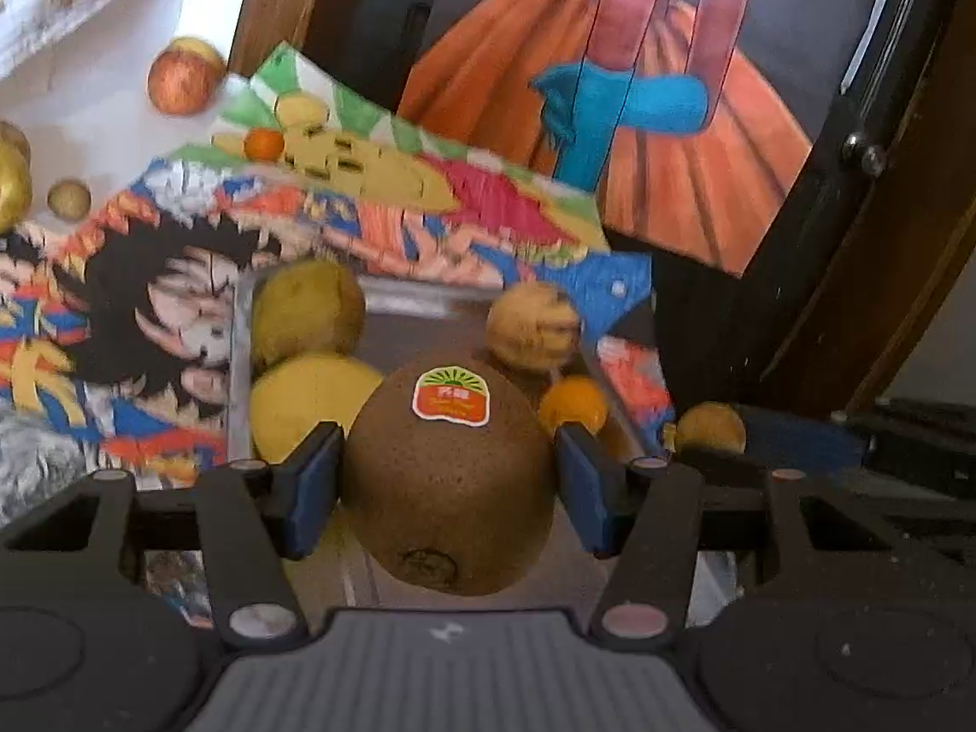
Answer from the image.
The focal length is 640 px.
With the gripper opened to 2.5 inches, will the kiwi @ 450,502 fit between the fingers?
Yes
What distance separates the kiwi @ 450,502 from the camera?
~120 millimeters
